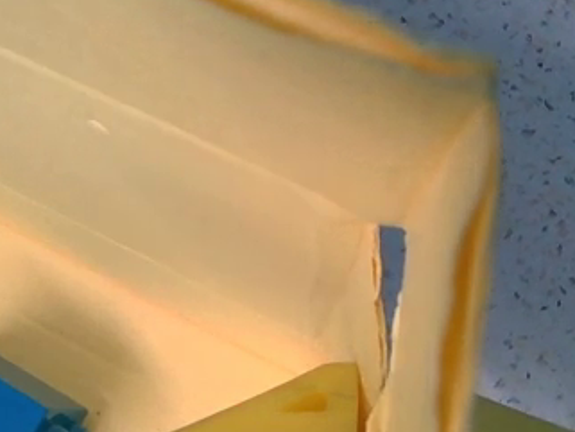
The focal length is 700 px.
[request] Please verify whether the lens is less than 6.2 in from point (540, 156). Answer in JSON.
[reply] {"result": false}
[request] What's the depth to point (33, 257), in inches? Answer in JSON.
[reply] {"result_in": 7.9}
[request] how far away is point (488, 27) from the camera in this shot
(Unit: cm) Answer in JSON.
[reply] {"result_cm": 22.4}
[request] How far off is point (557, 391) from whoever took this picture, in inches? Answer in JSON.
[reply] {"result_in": 7.8}
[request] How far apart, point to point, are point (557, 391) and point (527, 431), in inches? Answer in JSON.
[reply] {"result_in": 5.5}
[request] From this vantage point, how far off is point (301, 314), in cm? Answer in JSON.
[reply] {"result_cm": 14.8}
